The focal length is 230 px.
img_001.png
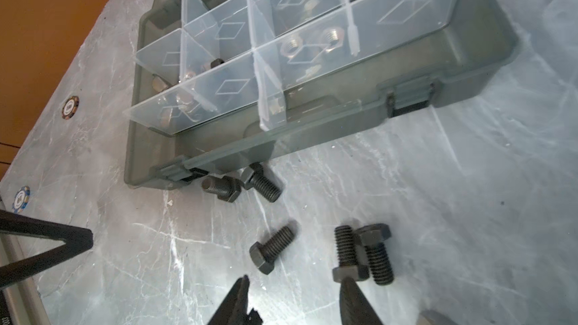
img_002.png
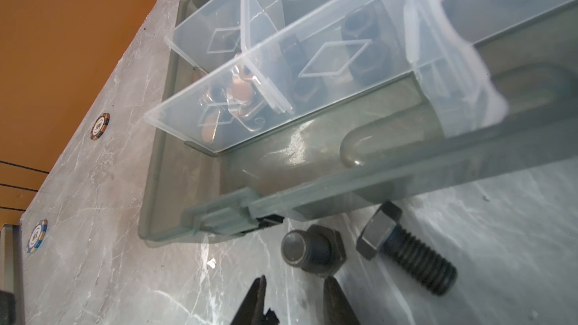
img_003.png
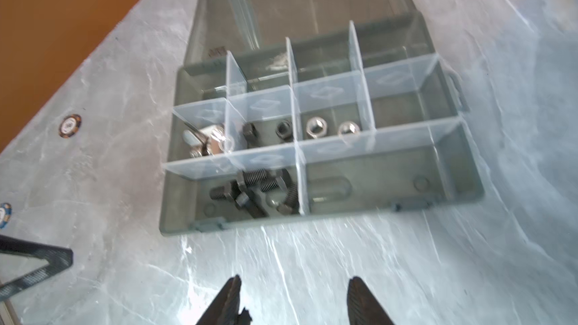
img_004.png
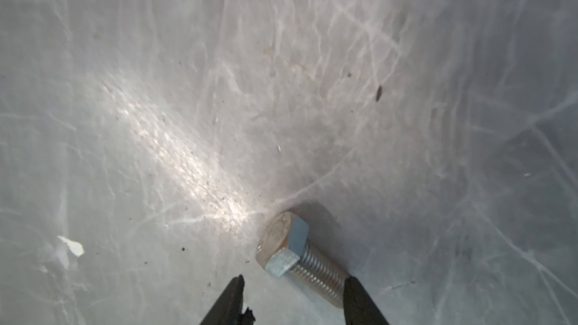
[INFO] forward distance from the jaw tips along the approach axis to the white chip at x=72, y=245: 2.4 cm.
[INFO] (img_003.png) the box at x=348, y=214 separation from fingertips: 14.2 cm.
